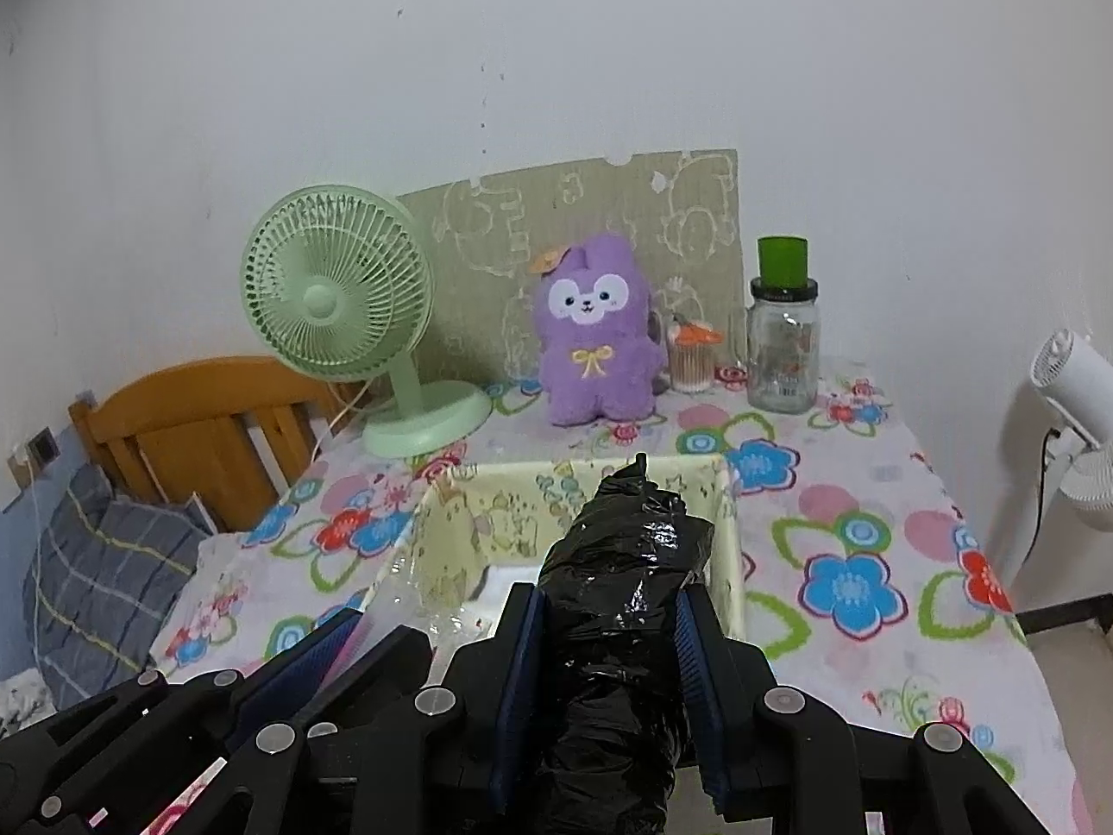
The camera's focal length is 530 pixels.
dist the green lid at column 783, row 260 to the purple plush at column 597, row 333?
210 millimeters
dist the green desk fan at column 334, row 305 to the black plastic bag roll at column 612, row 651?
469 millimeters
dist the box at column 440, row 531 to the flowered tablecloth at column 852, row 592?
287 millimeters
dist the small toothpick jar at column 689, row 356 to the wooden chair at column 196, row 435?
913 millimeters
